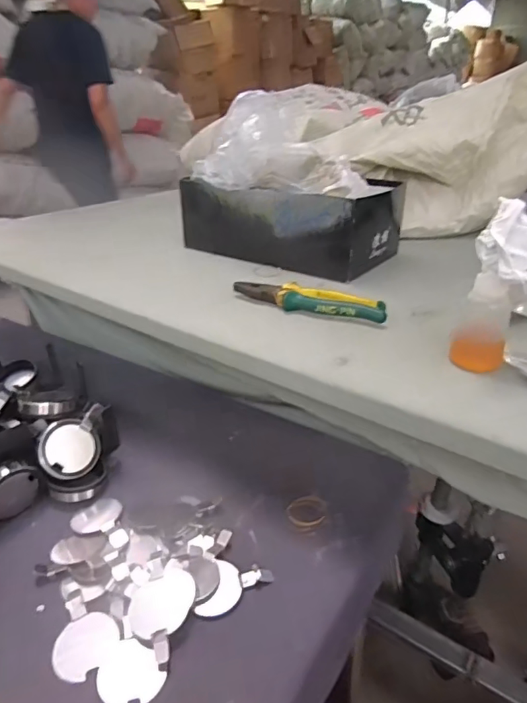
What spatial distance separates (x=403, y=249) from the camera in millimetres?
833

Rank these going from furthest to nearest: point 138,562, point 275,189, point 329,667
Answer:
1. point 275,189
2. point 138,562
3. point 329,667

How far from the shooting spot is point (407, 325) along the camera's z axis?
56.4cm

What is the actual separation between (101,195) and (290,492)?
1.946m

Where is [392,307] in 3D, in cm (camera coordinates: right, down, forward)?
(16.2, -5.5, 61.7)

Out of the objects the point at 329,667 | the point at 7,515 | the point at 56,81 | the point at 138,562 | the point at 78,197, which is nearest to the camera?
the point at 329,667

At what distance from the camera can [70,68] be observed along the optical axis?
6.190 ft

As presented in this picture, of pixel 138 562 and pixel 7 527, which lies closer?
pixel 138 562

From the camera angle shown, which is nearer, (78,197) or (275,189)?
(275,189)

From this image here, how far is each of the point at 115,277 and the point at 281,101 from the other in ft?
2.106

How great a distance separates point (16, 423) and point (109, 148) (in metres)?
1.671

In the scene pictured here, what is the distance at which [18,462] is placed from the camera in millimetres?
557

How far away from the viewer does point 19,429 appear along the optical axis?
568 millimetres

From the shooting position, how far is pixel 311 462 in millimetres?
637

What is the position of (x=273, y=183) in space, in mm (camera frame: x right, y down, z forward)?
(14, -245, 716)

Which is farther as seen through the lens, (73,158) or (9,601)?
(73,158)

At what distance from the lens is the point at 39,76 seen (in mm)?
1938

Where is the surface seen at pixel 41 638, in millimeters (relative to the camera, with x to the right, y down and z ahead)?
(-198, 256, 439)

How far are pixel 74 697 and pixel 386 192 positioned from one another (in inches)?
28.88

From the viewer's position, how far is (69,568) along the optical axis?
0.493 meters

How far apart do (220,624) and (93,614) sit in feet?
0.391

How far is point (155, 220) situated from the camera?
40.49 inches

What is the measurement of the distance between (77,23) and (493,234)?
1.940 metres
